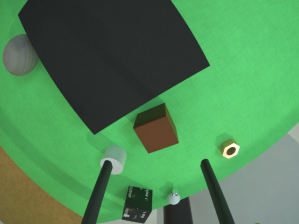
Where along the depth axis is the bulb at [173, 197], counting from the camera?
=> I'd estimate 0.231 metres.
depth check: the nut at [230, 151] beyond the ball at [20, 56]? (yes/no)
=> yes
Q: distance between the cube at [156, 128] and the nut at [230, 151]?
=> About 0.136 metres.
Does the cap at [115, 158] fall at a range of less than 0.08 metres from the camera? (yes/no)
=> no
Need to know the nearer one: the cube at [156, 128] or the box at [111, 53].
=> I'd say the box.
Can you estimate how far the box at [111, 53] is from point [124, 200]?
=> My estimate is 0.292 metres.
